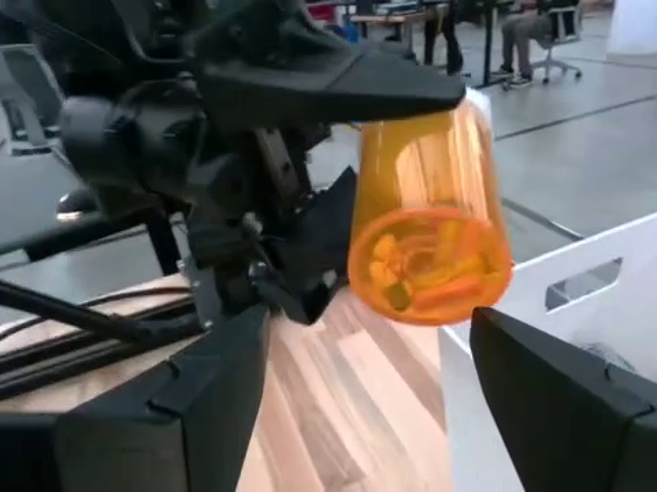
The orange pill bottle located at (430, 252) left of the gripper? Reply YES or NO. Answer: NO
